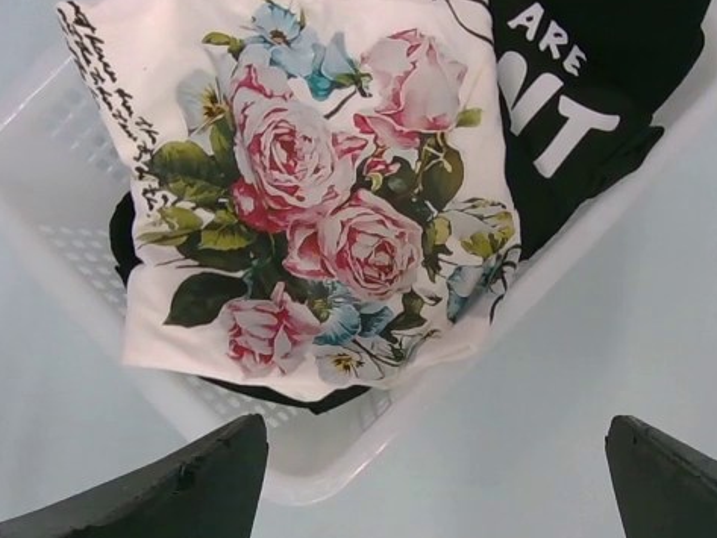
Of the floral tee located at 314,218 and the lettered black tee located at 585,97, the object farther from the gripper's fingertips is the lettered black tee.
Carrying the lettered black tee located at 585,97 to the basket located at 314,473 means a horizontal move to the left in the frame.
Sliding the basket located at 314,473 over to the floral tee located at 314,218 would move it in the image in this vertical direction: up.
